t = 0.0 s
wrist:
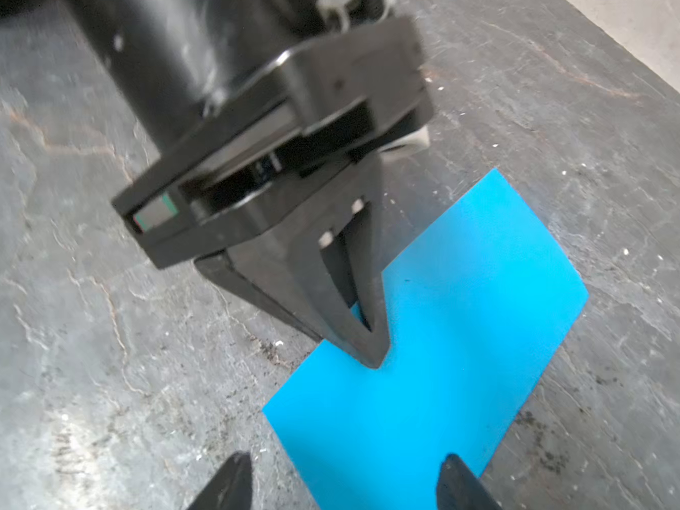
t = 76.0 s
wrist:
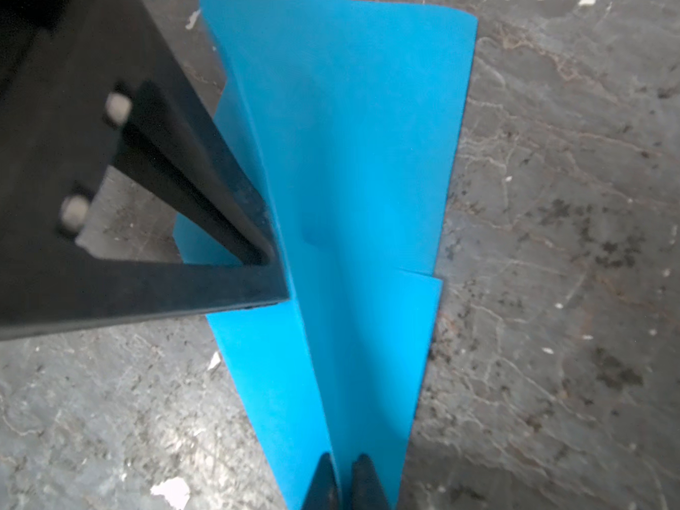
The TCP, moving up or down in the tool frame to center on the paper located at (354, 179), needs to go 6.0 cm up.
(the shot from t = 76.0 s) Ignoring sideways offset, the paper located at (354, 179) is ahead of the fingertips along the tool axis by 6.2 cm.
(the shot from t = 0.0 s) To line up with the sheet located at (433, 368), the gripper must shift right.
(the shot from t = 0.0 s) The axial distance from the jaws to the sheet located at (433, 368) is 6.8 cm.
